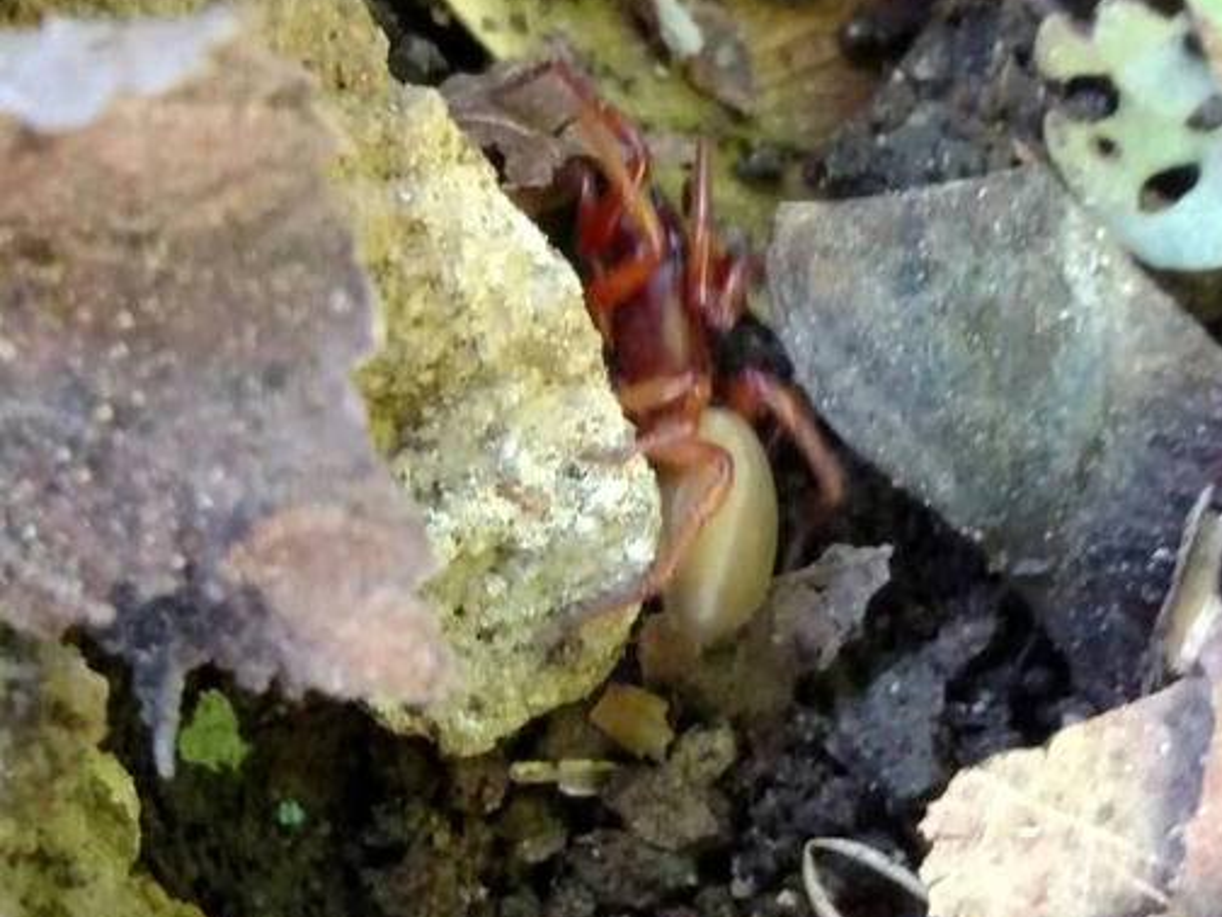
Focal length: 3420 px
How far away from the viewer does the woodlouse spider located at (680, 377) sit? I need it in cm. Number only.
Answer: 13.3
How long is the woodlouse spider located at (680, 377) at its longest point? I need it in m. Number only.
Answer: 0.021
